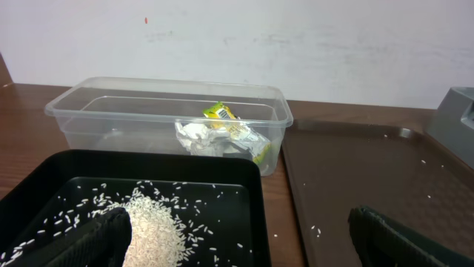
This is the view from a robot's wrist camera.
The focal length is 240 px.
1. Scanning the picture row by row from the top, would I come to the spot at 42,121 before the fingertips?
Yes
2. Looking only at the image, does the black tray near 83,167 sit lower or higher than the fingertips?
Higher
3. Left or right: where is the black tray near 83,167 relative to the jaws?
Left
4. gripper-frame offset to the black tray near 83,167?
0.214 m to the left / 0.115 m down / 0.203 m forward
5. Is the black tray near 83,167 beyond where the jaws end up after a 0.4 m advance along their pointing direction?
No
